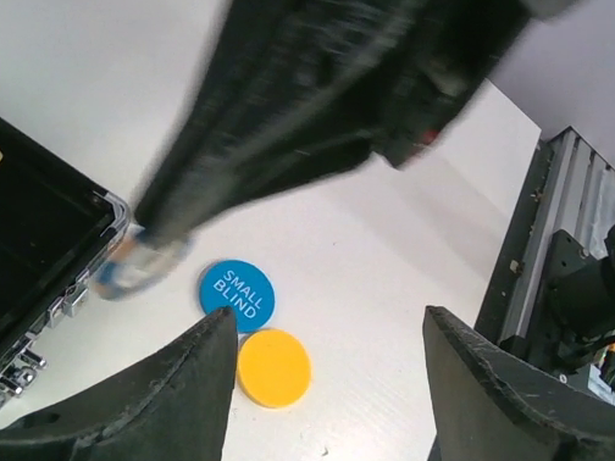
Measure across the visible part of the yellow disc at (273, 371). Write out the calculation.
True size ≈ 4.9 cm
Edge pixels: (273, 329), (273, 407)
Apparent size = 407 - 329 = 78 px
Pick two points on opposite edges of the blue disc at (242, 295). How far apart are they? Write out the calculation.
True size ≈ 5.1 cm
Edge pixels: (203, 274), (273, 313)
Apparent size = √((273 - 203)² + (313 - 274)²) = 80 px
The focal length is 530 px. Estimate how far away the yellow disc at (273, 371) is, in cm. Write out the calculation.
Distance = focal length × true size / apparent size = 530 × 4.9 / 78 = 33.3 cm
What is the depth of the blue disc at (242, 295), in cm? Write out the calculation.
Distance = focal length × true size / apparent size = 530 × 5.1 / 80 = 33.8 cm
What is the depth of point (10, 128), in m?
0.278
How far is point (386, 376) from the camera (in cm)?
37.6
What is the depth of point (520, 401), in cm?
8.0
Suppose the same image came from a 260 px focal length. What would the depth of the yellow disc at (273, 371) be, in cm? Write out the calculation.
Distance = focal length × true size / apparent size = 260 × 4.9 / 78 = 16.3 cm
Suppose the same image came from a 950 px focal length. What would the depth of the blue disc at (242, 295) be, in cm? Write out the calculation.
Distance = focal length × true size / apparent size = 950 × 5.1 / 80 = 60.6 cm
